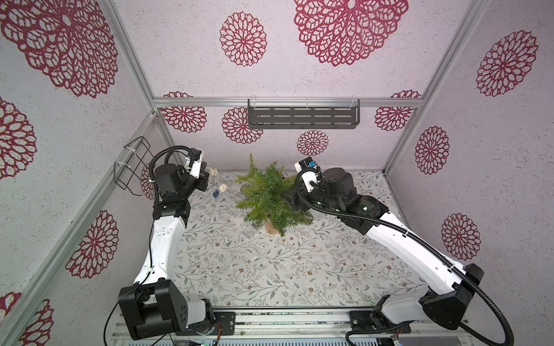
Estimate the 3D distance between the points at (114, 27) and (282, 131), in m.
0.731
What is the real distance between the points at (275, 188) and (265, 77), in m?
0.473
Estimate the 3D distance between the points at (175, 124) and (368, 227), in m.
0.987
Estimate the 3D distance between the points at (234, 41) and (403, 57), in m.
0.645
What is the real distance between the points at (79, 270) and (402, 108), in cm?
135.9
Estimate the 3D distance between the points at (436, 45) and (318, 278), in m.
0.990
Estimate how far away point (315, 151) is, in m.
1.195
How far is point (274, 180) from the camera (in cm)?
75.4
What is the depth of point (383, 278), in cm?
85.8
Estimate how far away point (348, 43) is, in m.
0.789
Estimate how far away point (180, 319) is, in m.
0.432
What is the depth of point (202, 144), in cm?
113.6
